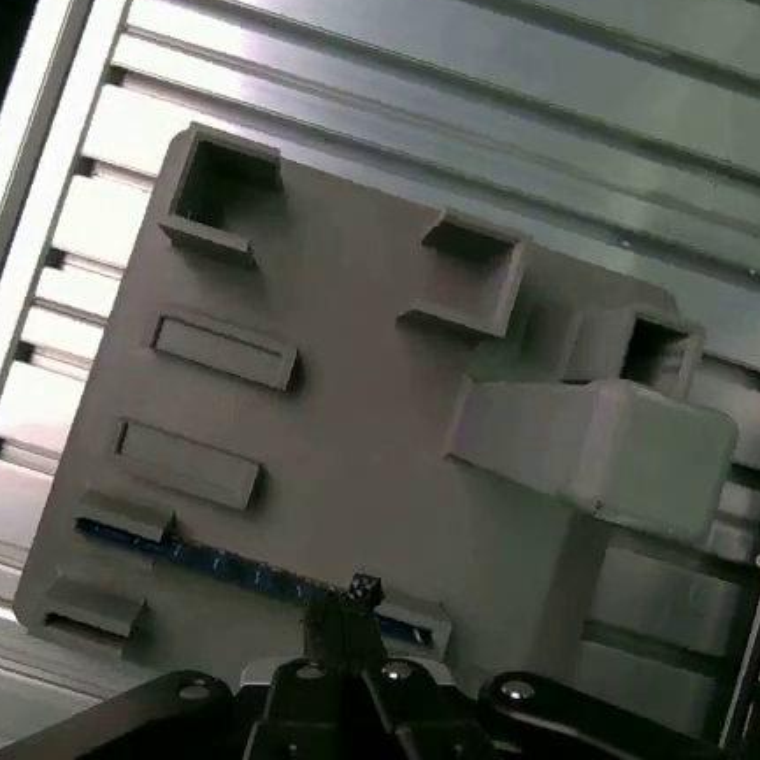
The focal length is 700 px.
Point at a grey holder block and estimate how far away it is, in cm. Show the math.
Pixel: (634, 457)
Edge pixels: (572, 502), (610, 382)
Size in pixels = sqrt((610 - 572)^2 + (502 - 382)^2) = 126 px
Actual size ≈ 2.6 cm
Depth = focal length * actual size / size in pixels = 700 * 2.6 / 126 = 14.4 cm
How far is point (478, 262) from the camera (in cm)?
27.2
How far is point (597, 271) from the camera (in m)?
0.28
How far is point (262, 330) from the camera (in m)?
0.28
